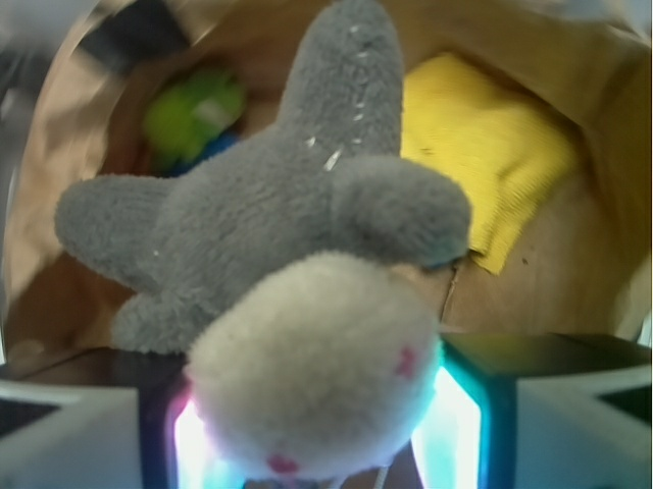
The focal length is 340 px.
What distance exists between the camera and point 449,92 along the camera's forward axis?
181 millimetres

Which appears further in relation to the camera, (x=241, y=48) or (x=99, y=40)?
(x=241, y=48)

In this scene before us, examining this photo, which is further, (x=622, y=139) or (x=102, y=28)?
(x=622, y=139)

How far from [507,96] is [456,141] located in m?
0.042

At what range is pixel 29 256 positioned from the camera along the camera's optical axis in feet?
0.332

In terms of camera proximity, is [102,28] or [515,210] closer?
[102,28]

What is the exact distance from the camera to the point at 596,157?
0.162m

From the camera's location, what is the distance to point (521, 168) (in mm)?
165

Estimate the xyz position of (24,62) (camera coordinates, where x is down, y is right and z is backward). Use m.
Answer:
(-0.139, -0.212, -0.223)

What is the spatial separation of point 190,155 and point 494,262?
6.95 inches

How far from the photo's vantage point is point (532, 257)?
18.1 cm

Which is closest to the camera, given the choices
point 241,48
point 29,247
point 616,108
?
point 29,247

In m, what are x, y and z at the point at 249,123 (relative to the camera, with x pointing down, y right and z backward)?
(-0.075, -0.036, -0.198)

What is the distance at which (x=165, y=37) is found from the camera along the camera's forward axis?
113 mm

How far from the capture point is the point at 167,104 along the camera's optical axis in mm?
176

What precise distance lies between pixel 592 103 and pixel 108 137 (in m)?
0.213

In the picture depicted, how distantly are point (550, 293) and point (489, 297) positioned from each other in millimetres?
34

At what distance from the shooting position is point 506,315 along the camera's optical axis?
184mm

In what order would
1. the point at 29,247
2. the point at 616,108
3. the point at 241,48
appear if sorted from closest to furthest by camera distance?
1. the point at 29,247
2. the point at 616,108
3. the point at 241,48

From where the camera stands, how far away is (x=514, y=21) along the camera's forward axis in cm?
13.4

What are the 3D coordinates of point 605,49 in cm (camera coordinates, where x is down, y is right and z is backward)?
(-8.1, 11.9, -11.8)

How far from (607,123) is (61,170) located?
235 mm

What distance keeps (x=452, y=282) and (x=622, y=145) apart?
0.103 metres
